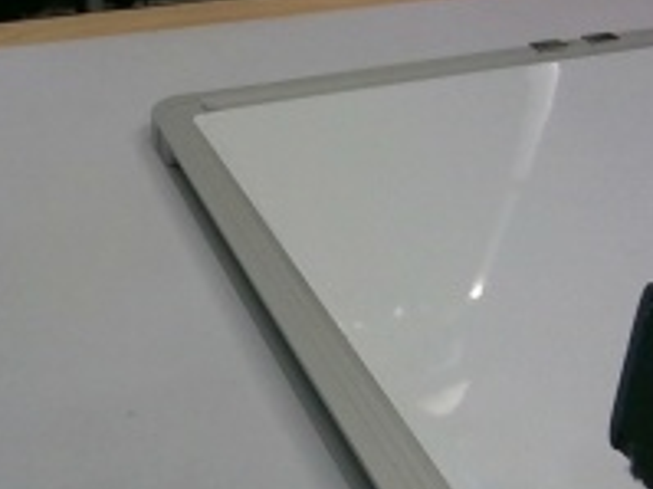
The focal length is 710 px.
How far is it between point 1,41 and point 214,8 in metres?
0.149

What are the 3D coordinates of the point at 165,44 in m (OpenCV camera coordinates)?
(-0.093, -0.116, 0.407)

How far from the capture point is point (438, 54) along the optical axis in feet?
1.369

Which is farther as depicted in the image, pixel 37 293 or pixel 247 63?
pixel 247 63

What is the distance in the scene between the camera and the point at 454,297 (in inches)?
9.41

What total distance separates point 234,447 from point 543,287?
117 mm

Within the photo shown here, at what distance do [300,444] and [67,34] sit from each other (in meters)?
0.357

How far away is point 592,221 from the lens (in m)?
0.280

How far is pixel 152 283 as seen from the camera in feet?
0.790

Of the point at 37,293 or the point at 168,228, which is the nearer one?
the point at 37,293

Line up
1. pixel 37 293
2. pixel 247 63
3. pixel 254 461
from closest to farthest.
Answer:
pixel 254 461
pixel 37 293
pixel 247 63

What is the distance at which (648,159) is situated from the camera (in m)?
0.320

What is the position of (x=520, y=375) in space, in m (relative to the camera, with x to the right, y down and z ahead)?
(0.054, 0.038, 0.215)

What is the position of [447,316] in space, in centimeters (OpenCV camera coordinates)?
(3.7, 2.3, 23.1)

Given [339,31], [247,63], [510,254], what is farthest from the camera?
[339,31]

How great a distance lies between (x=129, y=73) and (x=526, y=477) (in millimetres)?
283

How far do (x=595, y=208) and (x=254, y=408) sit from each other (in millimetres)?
157

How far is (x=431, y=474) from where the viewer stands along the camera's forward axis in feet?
0.587

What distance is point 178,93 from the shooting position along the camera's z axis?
0.356 meters

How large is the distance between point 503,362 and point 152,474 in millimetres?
106

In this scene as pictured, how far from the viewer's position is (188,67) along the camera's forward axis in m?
0.384

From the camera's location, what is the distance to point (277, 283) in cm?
23.1

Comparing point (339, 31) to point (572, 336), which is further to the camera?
point (339, 31)
